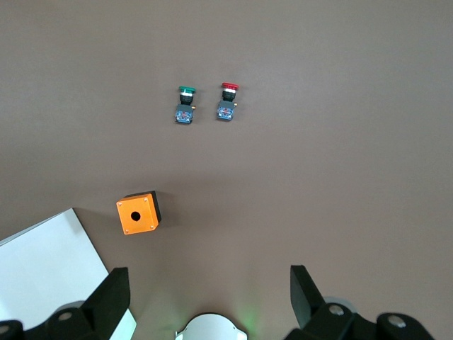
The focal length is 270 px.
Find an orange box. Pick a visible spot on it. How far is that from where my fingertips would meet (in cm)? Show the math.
Where the fingertips would meet: pixel (210, 270), depth ≈ 16.4 cm
Orange box: pixel (139, 212), depth ≈ 60.3 cm
Forward = object depth − fingertip depth = 60.3 − 16.4 = 43.9 cm
Right of the fingertips ≈ -18.6 cm
Down from the fingertips ≈ 3.1 cm
Distance = √(forward² + right² + down²) = √(43.9² + (-18.6)² + 3.1²) = 47.8 cm
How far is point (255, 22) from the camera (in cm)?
59.1
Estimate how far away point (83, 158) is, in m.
0.649
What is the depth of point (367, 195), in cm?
65.3
